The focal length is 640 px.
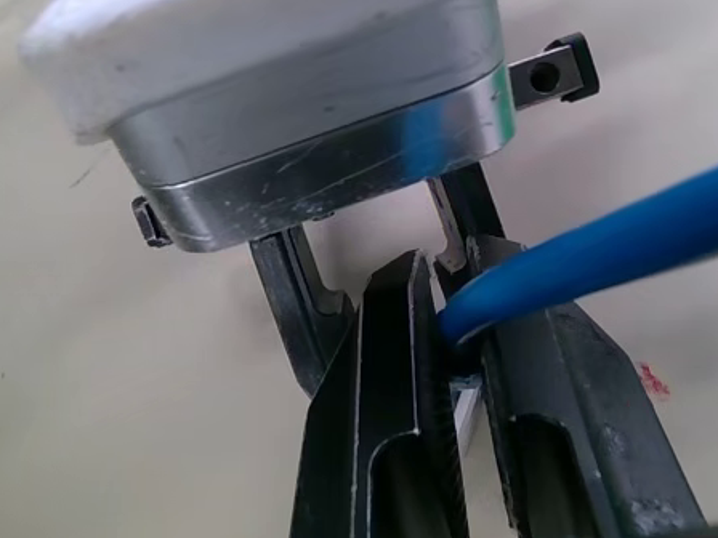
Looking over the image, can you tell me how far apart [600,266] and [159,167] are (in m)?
0.045

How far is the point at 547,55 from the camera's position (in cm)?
12.4

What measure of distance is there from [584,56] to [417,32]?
0.258 feet

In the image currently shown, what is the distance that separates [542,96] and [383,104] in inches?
2.85

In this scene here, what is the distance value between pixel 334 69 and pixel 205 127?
0.56 inches

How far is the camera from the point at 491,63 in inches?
2.53

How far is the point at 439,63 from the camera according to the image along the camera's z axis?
0.206 feet

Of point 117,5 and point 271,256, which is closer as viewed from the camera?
point 117,5

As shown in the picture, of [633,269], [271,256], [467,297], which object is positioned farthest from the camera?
[271,256]

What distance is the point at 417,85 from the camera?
0.064 metres

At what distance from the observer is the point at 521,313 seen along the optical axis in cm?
6.8

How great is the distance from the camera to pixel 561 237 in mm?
60

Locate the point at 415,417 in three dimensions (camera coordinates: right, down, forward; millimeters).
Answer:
(6, 15, 66)

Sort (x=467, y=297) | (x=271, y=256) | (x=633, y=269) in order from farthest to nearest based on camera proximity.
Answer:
1. (x=271, y=256)
2. (x=467, y=297)
3. (x=633, y=269)

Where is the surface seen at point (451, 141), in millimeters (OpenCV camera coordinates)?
(10, -14, 68)

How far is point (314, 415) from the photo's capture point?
0.233 feet

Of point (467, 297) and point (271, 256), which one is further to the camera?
point (271, 256)

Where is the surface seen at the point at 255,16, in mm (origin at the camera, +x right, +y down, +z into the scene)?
(-10, -23, 58)

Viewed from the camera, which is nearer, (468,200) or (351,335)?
(351,335)

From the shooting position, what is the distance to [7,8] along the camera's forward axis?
0.187 meters

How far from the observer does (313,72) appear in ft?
0.202
